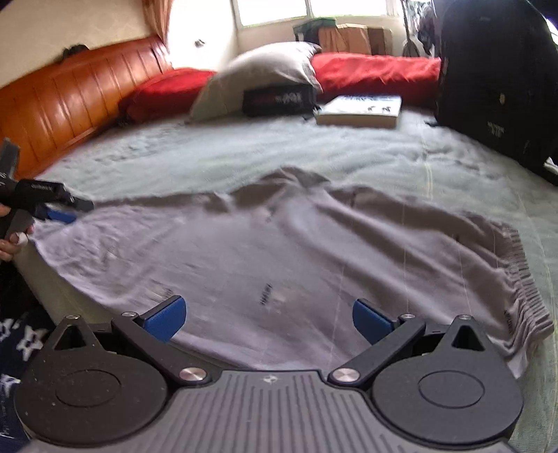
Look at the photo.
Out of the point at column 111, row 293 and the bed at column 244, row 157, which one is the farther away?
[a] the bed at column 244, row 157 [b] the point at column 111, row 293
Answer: a
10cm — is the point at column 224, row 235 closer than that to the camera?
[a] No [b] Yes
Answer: a
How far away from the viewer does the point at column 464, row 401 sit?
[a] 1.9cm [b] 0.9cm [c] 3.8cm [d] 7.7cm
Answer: c
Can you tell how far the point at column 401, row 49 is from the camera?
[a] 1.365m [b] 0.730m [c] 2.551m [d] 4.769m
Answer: a
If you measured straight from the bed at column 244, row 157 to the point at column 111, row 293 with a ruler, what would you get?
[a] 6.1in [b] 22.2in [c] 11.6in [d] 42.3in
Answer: c
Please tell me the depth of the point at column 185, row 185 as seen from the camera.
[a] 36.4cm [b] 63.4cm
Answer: a
